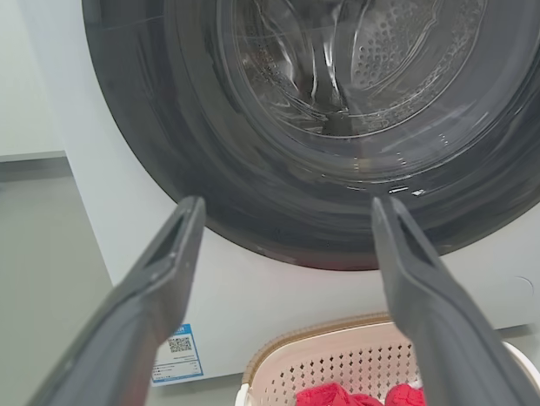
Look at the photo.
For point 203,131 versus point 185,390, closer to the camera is point 203,131.
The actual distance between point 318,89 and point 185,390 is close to 0.463 m.
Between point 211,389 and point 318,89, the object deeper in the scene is point 211,389.
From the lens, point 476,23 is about 0.409 m away.
